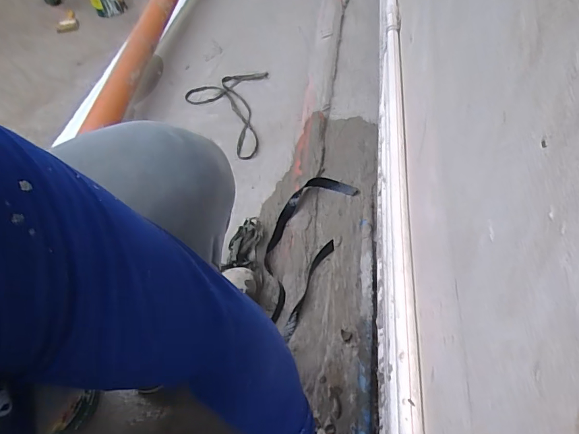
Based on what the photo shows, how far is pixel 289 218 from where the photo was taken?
960mm

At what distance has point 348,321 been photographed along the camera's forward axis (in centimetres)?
79.9

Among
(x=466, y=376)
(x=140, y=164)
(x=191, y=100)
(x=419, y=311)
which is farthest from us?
(x=191, y=100)

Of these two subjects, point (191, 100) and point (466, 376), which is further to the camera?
point (191, 100)

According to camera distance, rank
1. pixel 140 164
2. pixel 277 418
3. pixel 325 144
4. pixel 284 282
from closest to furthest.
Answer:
pixel 140 164 < pixel 277 418 < pixel 284 282 < pixel 325 144

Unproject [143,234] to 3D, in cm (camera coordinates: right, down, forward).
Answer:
(-10.0, 1.2, 28.2)

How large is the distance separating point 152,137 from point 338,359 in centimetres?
55.3

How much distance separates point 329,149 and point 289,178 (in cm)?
16.4

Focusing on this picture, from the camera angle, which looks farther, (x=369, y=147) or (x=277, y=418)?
(x=369, y=147)

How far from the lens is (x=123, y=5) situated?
177.4cm

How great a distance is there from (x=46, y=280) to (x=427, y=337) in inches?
14.92

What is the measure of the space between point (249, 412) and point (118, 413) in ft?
1.431

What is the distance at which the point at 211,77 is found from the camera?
1.420m

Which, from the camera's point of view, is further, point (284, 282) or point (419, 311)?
point (284, 282)

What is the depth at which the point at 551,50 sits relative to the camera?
16.9 cm

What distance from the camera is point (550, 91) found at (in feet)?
0.549

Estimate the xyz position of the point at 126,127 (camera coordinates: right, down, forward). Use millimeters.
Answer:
(-162, -90, 407)

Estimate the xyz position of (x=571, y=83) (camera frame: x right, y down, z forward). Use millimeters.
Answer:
(103, -49, 150)

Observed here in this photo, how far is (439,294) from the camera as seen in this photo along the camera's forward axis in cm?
40.5

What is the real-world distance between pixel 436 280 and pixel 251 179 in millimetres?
712

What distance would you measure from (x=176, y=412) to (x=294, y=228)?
0.442 meters

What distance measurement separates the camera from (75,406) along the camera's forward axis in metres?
0.668

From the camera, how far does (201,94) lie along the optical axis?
1287mm
